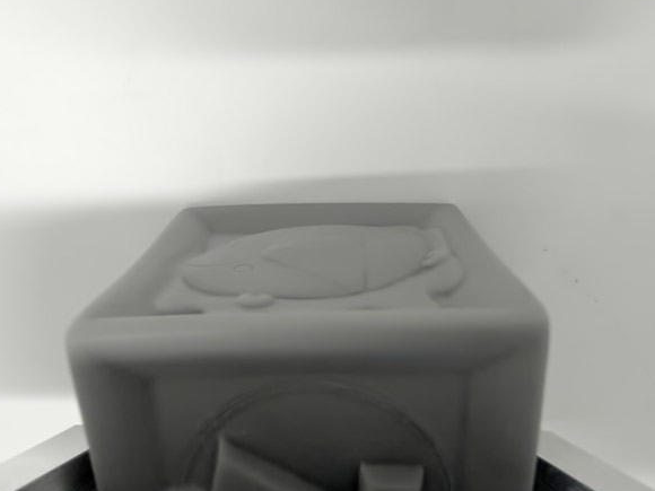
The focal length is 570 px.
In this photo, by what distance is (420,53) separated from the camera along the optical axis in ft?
0.35

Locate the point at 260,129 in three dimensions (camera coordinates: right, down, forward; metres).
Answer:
(-0.013, -0.022, 0.110)

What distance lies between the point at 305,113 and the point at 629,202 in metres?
0.07

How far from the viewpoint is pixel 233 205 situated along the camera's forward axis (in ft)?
0.37

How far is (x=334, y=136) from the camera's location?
0.11 meters

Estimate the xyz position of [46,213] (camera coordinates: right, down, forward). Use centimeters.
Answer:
(-5.7, -0.6, 11.6)

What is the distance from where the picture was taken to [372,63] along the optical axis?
107 mm

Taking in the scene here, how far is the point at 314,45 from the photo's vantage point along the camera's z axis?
10.6 centimetres

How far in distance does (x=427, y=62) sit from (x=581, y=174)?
0.04 m

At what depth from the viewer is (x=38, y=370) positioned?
0.414ft

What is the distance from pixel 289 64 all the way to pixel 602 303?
8.0 cm

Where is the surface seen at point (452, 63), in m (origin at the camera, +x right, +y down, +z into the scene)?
(0.023, -0.034, 0.107)

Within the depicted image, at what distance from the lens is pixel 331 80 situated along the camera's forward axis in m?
0.11

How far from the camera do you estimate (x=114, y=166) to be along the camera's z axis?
11.3cm

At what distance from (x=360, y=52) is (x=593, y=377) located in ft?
0.28

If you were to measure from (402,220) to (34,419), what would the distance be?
94 mm

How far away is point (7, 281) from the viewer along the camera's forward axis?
12.0 centimetres

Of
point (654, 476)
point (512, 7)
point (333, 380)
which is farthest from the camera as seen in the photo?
point (654, 476)

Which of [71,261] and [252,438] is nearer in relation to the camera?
[252,438]

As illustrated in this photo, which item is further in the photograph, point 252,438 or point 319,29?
point 319,29

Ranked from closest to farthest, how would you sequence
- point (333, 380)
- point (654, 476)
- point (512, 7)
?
point (333, 380)
point (512, 7)
point (654, 476)

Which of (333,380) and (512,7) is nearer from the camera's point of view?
(333,380)

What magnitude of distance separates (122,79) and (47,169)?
0.02m
